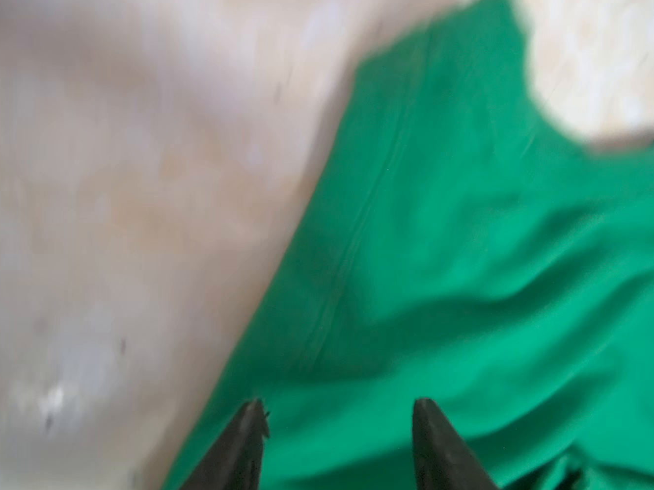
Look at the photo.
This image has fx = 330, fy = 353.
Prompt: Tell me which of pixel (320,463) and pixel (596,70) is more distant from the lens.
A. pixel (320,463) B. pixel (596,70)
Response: B.

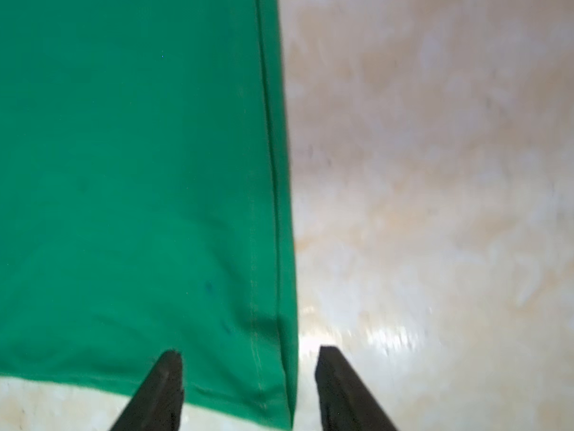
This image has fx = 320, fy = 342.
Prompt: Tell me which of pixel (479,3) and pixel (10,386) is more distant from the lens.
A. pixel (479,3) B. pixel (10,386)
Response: B.

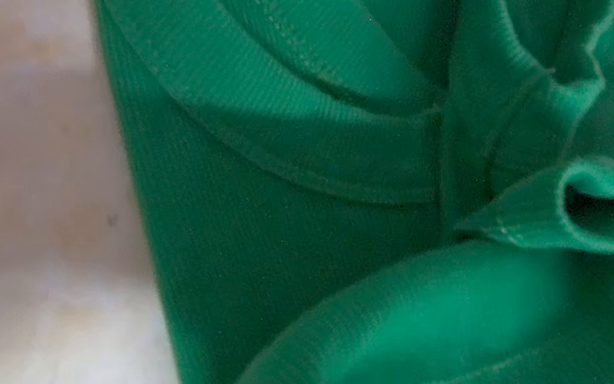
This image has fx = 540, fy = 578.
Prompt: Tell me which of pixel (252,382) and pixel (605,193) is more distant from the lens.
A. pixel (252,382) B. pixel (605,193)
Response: B.

